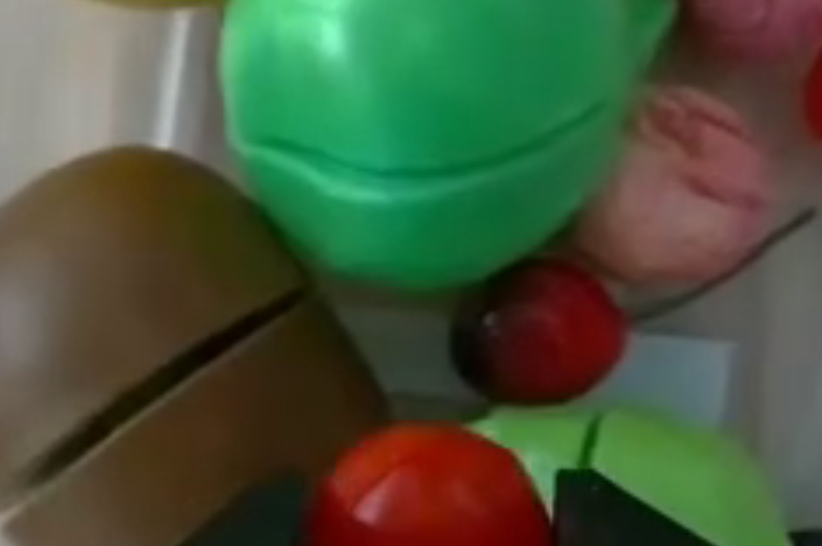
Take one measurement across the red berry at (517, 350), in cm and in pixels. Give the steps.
Physical size ≈ 2.2 cm
Edge pixels: (471, 384), (602, 291)
Size in pixels = √((602 - 471)² + (384 - 291)²) = 161 px
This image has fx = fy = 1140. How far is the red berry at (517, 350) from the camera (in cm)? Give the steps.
Distance = focal length × physical size / size in pixels = 1140 × 2.2 / 161 = 15.6 cm
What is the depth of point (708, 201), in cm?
15.0
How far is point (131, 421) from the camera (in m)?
0.141
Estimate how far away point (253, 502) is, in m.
0.095
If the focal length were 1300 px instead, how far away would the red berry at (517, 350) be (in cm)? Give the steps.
Distance = focal length × physical size / size in pixels = 1300 × 2.2 / 161 = 17.8 cm
